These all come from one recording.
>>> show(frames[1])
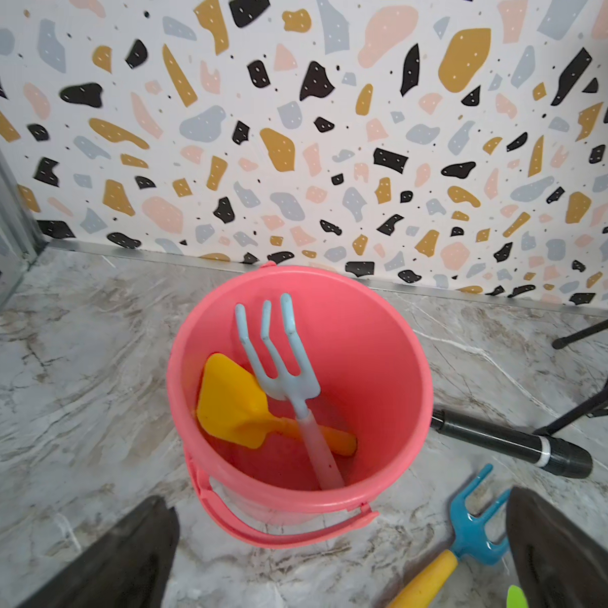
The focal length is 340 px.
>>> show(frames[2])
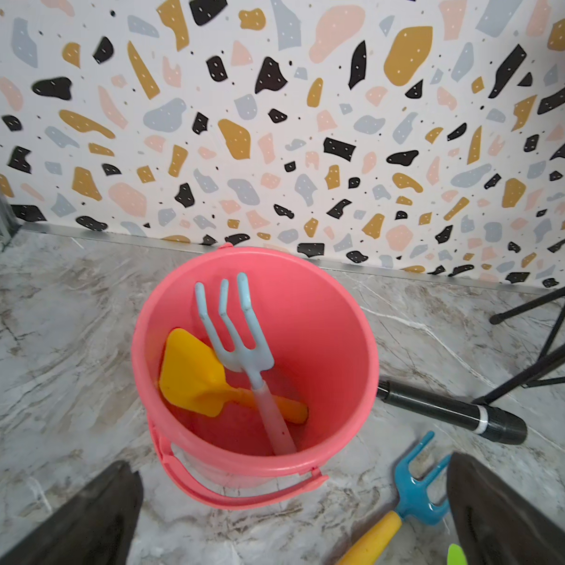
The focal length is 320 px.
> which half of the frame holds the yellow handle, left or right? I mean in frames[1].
Right
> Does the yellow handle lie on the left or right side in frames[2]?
Right
